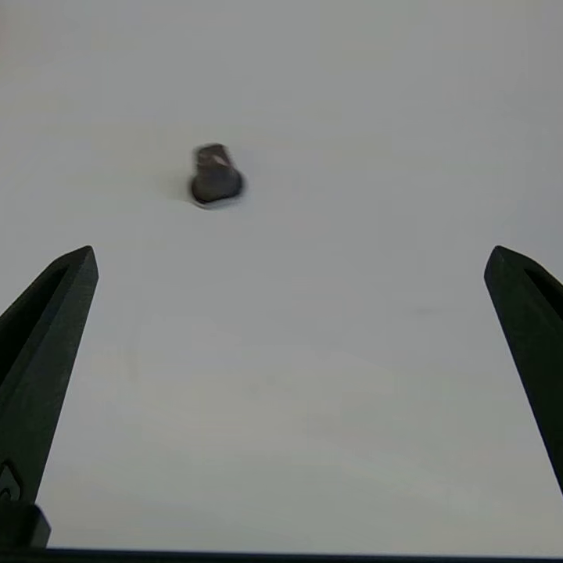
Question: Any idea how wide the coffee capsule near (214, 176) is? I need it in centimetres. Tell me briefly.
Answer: Somewhere near 2.7 centimeters.

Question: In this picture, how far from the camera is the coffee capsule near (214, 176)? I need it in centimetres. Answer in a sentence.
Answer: It's about 28.1 centimeters away.

